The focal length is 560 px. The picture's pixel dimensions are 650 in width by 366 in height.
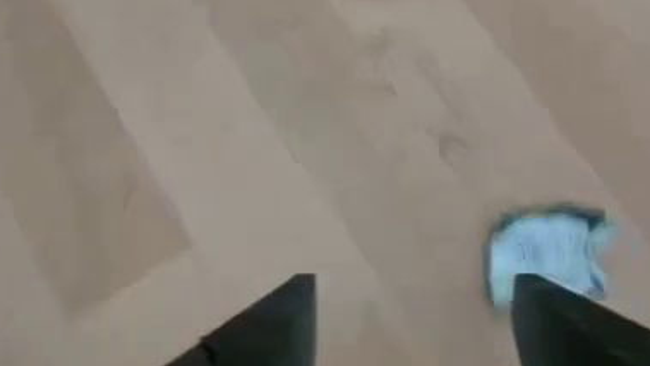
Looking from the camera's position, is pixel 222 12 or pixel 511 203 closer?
pixel 511 203

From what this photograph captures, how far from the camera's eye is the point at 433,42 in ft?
0.733

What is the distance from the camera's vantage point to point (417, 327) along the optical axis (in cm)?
18.9

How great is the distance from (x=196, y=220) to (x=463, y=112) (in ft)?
0.356

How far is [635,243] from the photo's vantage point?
200mm

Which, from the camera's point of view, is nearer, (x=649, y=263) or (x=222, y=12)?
(x=649, y=263)

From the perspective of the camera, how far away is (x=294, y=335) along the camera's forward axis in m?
0.084

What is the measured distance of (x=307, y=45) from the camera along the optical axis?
22.1 centimetres

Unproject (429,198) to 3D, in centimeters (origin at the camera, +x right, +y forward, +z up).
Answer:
(3.9, 20.3, -0.6)

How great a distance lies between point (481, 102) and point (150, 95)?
4.98 inches

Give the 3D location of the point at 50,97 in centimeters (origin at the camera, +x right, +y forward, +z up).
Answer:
(-10.1, 21.2, 3.2)

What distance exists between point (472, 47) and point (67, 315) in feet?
0.588

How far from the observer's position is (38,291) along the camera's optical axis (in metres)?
0.190

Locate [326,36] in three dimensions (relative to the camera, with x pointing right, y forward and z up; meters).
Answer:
(0.001, 0.223, 0.058)

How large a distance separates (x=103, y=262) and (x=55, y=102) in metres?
0.064

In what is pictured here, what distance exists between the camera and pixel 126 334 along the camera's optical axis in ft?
0.612

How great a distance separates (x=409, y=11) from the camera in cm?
22.7

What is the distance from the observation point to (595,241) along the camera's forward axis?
0.641 ft

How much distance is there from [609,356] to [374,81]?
16.2 centimetres

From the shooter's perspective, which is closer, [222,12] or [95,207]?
[95,207]
